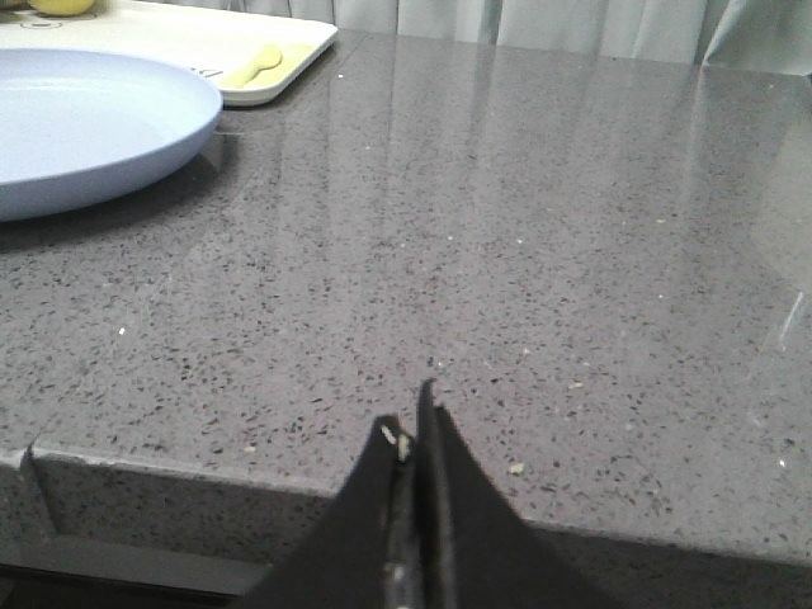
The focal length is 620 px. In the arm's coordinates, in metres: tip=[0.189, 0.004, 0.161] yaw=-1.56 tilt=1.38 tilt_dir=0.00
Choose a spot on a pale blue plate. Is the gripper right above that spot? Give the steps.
Pale blue plate: at (78, 141)
Going straight down, the gripper lands: below the image
Gap right in the image ≈ -0.190 m
Gap up in the image ≈ 0.270 m
Image right, in the arm's axes = (cos(yaw), sin(yaw)) = (cos(-1.56), sin(-1.56)) = (0.011, -1.000)
Image up, in the arm's axes = (-sin(yaw), cos(yaw)) = (1.000, 0.011)
Move = gap right · image right + gap up · image up = -0.190 · (0.011, -1.000) + 0.270 · (1.000, 0.011) = (0.268, 0.193) m
Target = tip + move = (0.189, 0.004) + (0.268, 0.193) = (0.457, 0.197) m
Distance to move = √(0.268² + 0.193²) = 0.330 m
Lined up (within 0.02 m)? 0.330 ≥ 0.02, so no
